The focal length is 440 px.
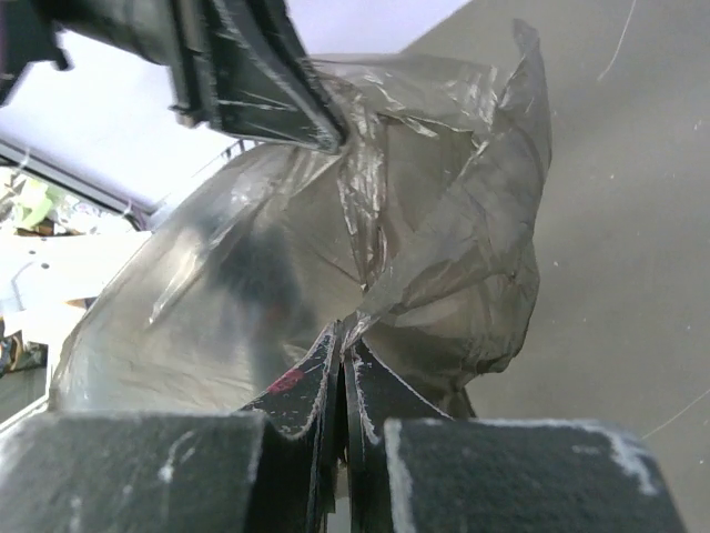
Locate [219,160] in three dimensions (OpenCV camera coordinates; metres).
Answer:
(-0.244, -0.197, 0.779)

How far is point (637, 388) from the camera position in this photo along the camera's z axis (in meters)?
0.378

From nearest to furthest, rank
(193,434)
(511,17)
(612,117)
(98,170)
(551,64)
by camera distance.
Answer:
(193,434)
(612,117)
(551,64)
(511,17)
(98,170)

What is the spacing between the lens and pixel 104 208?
766mm

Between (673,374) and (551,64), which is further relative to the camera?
(551,64)

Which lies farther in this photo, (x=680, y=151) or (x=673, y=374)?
(x=680, y=151)

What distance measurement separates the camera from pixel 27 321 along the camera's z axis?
764 mm

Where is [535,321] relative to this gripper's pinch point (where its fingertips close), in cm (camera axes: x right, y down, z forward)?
(18.5, 3.1, 28.6)

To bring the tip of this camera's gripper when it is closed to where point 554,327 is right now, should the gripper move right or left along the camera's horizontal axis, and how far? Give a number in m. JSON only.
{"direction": "right", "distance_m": 0.200}

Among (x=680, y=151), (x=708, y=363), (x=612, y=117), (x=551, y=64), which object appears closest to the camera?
(x=708, y=363)

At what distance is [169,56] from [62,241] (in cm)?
27.1

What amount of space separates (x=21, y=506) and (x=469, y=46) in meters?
0.668

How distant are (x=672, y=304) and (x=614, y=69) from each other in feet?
0.887

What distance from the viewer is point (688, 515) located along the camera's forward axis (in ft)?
1.106

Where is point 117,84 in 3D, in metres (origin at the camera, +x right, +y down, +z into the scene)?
(-0.344, -0.268, 0.622)

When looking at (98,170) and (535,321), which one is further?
(98,170)

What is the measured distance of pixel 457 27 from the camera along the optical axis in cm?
60.9

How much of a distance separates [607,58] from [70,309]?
912mm

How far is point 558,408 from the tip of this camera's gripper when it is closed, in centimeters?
33.7

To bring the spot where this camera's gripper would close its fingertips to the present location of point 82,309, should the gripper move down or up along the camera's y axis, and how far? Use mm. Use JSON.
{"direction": "down", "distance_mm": 52}

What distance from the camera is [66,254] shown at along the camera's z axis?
41.6 centimetres

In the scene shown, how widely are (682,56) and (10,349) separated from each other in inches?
109.38

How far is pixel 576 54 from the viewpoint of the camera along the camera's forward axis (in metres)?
0.505

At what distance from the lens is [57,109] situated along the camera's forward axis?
0.626 metres

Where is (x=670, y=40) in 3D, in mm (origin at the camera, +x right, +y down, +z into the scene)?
(336, -244, 457)

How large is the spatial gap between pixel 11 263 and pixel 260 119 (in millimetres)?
291

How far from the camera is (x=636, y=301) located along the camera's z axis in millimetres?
399
